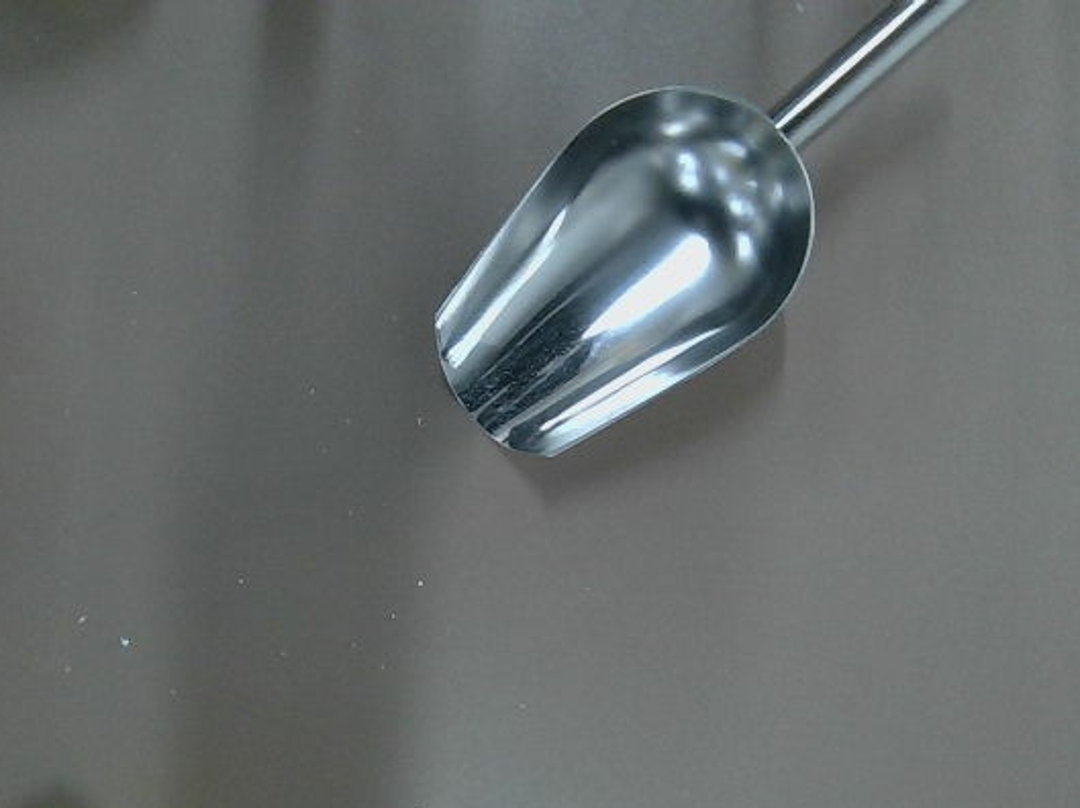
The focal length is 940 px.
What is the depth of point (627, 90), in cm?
37.4
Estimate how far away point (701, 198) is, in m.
0.338
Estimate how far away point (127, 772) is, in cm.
36.5
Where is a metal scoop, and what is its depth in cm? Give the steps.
Pixel: (633, 256)
Opposite edges: (613, 104), (795, 286)
Span in pixels = √((795 − 613)² + (286 − 104)²) = 257 px
Real span ≈ 9.0 cm
Distance = focal length × real span ÷ span in pixels = 940 × 9.0 ÷ 257 = 32.9 cm
